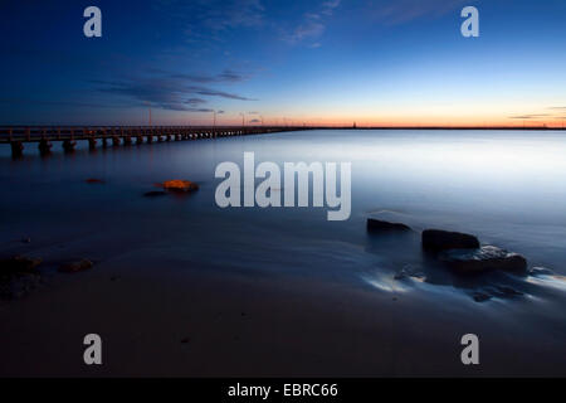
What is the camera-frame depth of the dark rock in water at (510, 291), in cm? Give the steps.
Opposite edges: (497, 290), (523, 294)
True span parallel to the image plane ~ 34.7 cm
Span in pixels = sqrt((523 - 497)**2 + (294 - 290)**2) = 26 px
Focal length ~ 330 px
Distance = focal length * true span / span in pixels = 330 * 34.7 / 26 = 440.4 cm
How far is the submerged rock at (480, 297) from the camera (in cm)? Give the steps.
Opposite edges: (471, 297), (492, 294)
True span parallel to the image plane ~ 25.7 cm
Span in pixels = sqrt((492 - 471)**2 + (297 - 294)**2) = 21 px
Distance = focal length * true span / span in pixels = 330 * 25.7 / 21 = 403.9 cm
